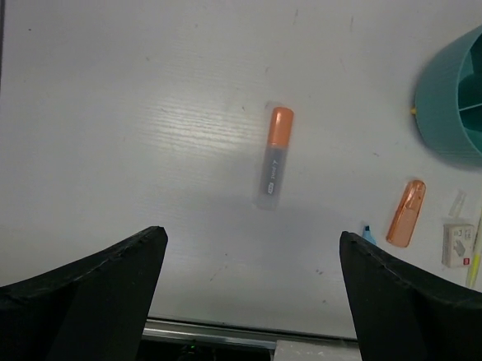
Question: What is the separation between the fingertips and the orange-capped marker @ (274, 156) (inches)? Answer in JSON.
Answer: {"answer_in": 9.0}

